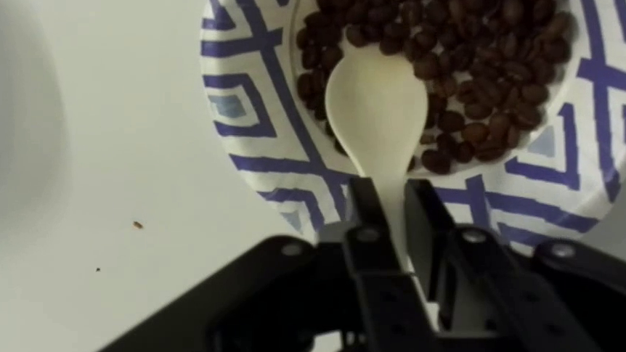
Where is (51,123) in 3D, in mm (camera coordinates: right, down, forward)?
(-130, -26, 259)

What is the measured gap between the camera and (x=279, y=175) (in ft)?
0.626

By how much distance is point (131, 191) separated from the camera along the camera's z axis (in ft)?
0.857

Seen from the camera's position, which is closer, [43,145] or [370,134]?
[370,134]

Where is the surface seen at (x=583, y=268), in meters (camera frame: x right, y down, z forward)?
(0.057, 0.020, 0.117)

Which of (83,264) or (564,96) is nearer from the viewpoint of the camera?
(564,96)

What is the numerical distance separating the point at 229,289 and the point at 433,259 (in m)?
0.058

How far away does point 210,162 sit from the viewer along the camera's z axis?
0.242m

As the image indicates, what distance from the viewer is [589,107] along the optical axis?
16.9 centimetres

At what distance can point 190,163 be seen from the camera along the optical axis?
0.246 meters

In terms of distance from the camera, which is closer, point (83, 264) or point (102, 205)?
point (102, 205)

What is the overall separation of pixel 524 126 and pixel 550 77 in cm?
1.8

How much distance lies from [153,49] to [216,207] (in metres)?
0.078

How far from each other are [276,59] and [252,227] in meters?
0.091

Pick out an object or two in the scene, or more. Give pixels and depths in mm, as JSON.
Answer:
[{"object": "beans", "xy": [497, 19], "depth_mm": 177}]

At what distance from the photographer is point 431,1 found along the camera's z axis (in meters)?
0.182

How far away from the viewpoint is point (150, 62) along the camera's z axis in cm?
23.2

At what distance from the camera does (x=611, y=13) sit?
0.509 feet
